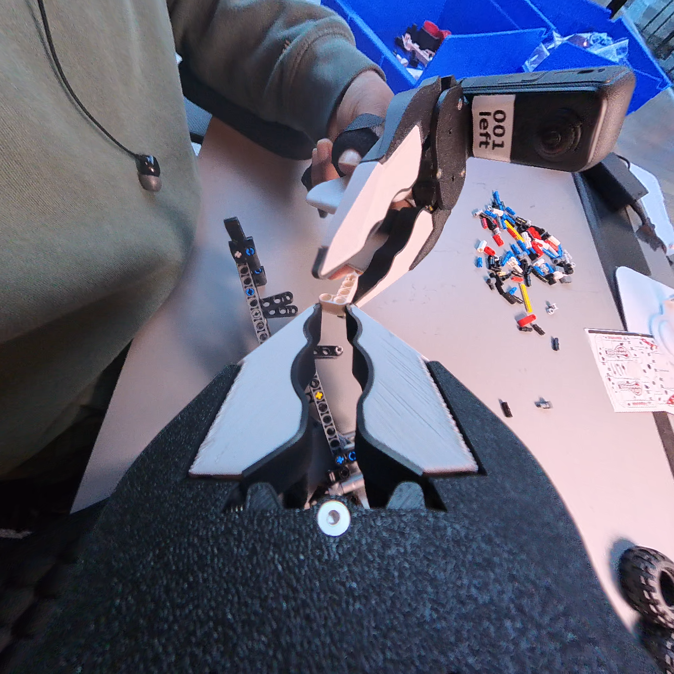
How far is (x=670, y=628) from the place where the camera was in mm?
241

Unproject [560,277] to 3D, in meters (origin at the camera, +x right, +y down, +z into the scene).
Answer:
(0.307, -0.082, 0.389)

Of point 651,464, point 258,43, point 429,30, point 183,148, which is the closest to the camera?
point 183,148

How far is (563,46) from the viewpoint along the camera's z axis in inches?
17.00

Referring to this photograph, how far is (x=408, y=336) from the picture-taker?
0.29 m

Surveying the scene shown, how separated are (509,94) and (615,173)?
0.53 meters

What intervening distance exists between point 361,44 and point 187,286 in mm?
419

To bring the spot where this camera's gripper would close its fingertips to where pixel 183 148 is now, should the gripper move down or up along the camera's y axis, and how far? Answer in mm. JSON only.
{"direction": "up", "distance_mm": 140}

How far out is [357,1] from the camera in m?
0.42

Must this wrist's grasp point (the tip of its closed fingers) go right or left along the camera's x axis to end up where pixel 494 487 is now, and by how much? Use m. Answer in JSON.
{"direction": "right", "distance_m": 0.034}

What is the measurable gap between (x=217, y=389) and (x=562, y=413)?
375 mm

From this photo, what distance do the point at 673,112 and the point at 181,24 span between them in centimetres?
507.5

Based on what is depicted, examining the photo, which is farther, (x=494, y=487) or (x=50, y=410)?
(x=50, y=410)

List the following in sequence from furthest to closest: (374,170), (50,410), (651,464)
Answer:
(651,464), (50,410), (374,170)

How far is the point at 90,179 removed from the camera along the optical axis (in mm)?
149

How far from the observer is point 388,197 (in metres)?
0.15

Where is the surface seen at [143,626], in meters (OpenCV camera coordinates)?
(-0.027, 0.041, 0.040)

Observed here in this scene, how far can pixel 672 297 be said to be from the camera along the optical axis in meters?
0.43

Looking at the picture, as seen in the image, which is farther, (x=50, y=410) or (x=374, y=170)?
(x=50, y=410)

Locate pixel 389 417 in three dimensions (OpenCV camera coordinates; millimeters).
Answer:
(14, 22, 76)

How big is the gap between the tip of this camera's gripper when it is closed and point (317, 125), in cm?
21.1

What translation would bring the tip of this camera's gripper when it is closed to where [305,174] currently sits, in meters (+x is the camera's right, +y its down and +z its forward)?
(-0.031, -0.146, 0.126)

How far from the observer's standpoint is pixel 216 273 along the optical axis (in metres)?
0.26

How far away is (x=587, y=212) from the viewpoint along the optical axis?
480 millimetres

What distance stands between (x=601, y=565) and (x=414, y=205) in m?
0.37
